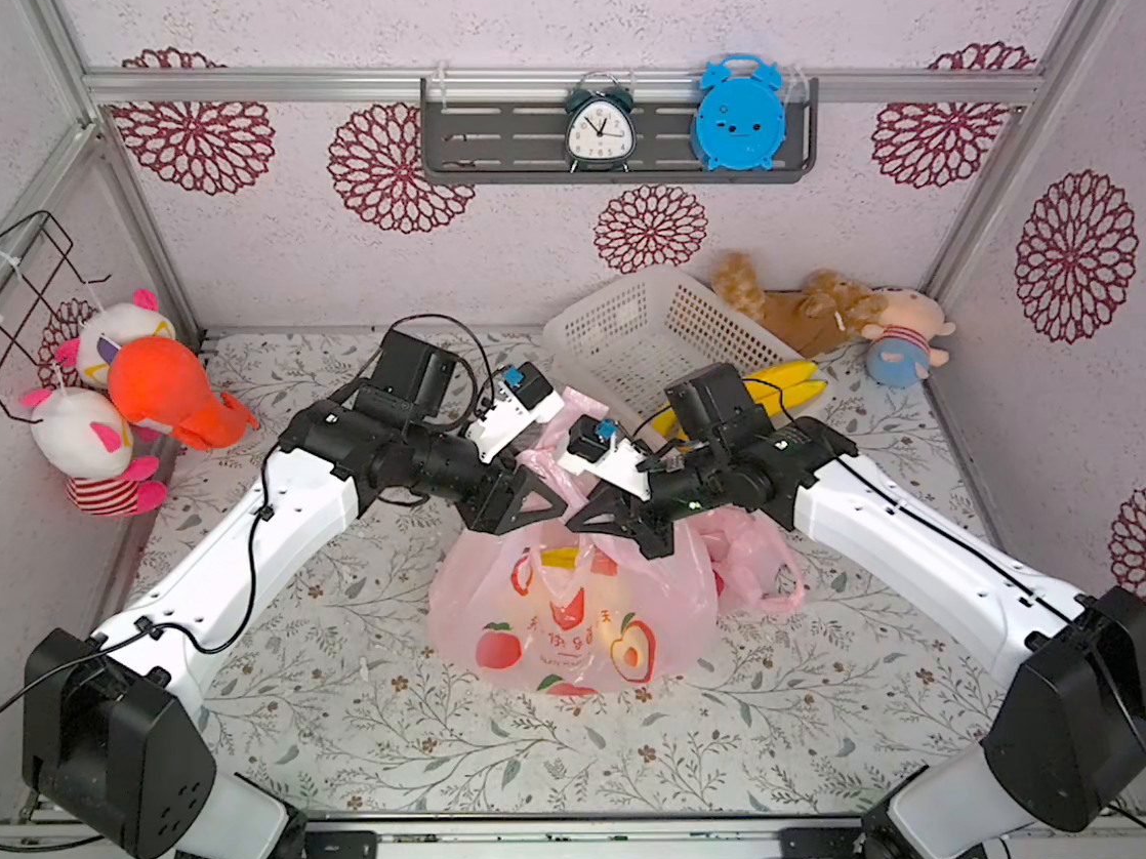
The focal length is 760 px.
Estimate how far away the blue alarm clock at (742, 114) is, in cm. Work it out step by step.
Endpoints: (697, 114), (786, 114)
Real size ≈ 10.7 cm
Apparent size = 786 − 697 = 89 px
Depth = focal length × real size / apparent size = 760 × 10.7 / 89 = 91.4 cm
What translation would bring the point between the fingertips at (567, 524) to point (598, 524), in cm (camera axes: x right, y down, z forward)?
3.0, -0.2, -1.1
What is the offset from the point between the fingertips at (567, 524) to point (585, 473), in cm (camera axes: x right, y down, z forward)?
1.2, -5.9, -8.2
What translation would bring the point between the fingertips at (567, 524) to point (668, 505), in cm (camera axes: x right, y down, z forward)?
8.7, -2.9, -7.8
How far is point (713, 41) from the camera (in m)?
0.929
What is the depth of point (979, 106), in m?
0.991
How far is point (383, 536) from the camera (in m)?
1.003
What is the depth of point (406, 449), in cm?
59.6
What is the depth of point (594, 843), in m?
0.785
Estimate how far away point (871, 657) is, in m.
0.898
